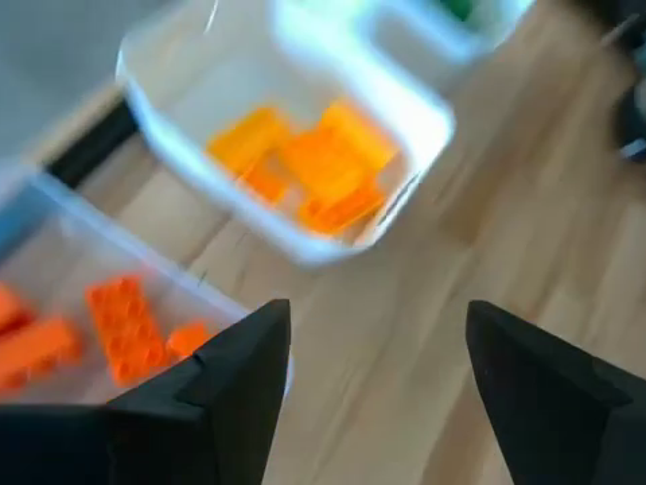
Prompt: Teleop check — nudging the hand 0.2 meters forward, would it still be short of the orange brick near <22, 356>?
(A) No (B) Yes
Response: A

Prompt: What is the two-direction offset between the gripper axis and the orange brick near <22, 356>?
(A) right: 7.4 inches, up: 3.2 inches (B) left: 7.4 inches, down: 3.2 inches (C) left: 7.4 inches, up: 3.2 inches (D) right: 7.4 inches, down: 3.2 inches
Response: B

